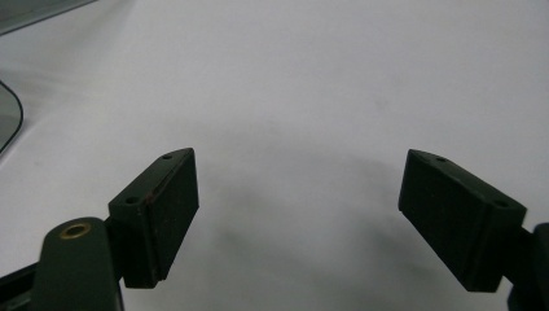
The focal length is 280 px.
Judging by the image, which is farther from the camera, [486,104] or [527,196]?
[486,104]

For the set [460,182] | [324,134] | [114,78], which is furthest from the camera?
[114,78]

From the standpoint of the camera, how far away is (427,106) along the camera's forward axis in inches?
5.68

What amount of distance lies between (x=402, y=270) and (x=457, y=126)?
7.8 cm

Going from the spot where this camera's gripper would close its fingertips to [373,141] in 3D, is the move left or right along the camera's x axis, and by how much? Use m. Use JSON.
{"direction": "right", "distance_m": 0.039}

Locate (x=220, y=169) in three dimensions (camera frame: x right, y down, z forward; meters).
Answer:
(-0.024, 0.006, 0.128)

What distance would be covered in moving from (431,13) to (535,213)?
135mm

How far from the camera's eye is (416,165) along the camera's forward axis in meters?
0.09

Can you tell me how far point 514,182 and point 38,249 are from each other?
0.20 m

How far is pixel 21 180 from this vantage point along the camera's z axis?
0.13 m

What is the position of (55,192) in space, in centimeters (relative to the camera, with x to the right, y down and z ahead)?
(-9.7, 1.7, 12.4)

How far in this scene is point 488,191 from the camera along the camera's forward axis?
2.64 inches

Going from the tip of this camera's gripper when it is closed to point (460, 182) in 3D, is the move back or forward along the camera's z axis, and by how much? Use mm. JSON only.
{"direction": "back", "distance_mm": 42}

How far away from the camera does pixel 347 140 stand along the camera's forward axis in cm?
13.5

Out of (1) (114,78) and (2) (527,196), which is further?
(1) (114,78)

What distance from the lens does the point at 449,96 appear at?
0.15m

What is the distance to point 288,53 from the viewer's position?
166 millimetres

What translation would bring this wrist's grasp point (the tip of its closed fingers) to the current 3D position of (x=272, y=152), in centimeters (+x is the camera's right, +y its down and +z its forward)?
(-1.0, -0.8, 2.0)

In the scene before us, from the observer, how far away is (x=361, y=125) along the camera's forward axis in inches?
5.48

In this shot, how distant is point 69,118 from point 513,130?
22.3cm

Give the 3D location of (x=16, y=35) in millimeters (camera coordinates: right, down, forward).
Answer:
(-164, -76, 178)

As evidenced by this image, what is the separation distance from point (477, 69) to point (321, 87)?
0.293ft

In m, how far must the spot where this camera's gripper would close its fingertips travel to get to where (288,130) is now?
0.03

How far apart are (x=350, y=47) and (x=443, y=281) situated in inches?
5.11

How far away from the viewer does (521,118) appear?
0.14m

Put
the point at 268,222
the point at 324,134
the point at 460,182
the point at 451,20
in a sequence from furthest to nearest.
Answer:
1. the point at 451,20
2. the point at 324,134
3. the point at 268,222
4. the point at 460,182

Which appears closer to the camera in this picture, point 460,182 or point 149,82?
point 460,182
